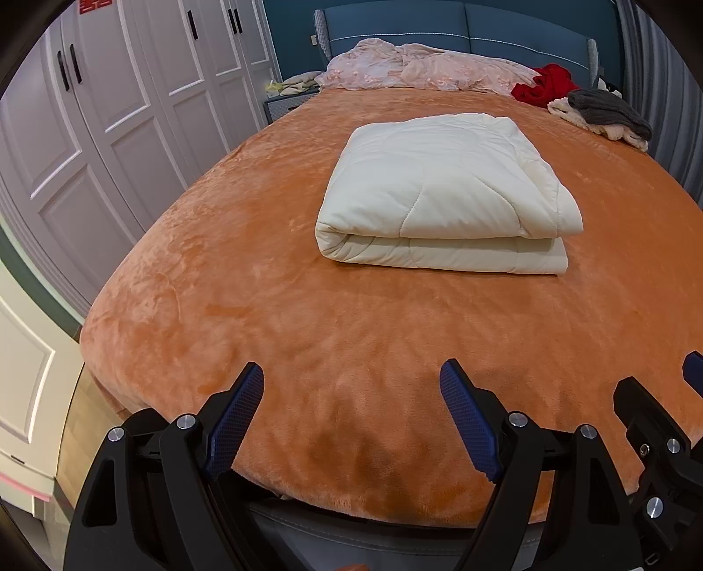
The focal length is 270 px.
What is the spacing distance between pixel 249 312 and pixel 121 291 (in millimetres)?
260

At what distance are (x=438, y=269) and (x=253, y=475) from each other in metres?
0.247

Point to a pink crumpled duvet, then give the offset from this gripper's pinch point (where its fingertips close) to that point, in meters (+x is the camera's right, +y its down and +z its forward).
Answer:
(418, 66), offset (0.319, -1.154, 0.818)

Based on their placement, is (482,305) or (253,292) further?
(253,292)

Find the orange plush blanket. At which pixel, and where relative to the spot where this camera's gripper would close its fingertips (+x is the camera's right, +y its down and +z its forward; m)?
(307, 333), offset (-0.039, -0.001, 0.101)

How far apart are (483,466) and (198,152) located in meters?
1.561

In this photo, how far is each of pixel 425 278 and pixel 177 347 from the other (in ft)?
0.848

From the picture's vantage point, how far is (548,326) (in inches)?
7.88

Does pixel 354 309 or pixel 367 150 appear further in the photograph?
pixel 367 150

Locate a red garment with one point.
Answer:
[545,86]

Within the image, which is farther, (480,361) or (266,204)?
(266,204)

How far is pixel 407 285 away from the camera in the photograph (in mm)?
253

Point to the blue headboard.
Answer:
(439,26)

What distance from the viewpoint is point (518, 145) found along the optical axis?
23.4 centimetres

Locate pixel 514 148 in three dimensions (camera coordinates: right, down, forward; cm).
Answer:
(17.6, -15.9, 22.6)

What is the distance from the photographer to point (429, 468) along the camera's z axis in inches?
5.95

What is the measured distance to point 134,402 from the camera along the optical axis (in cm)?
20.0

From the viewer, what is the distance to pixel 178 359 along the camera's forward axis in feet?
0.718

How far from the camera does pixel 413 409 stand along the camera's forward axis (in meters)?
0.179

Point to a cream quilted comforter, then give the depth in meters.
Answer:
[444, 193], 0.206 meters

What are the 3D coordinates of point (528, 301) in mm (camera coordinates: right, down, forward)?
(169, 7, 221)

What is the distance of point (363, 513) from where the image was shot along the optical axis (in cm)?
14.0
